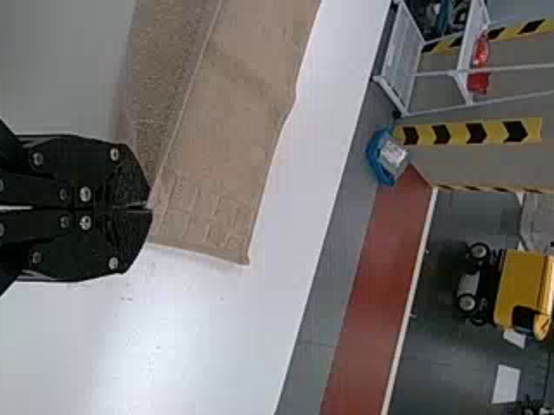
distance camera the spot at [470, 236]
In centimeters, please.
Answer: 385.3 cm.
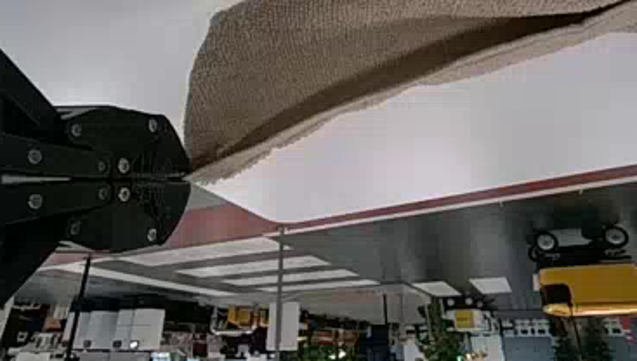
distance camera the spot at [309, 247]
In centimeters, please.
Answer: 410.0 cm.
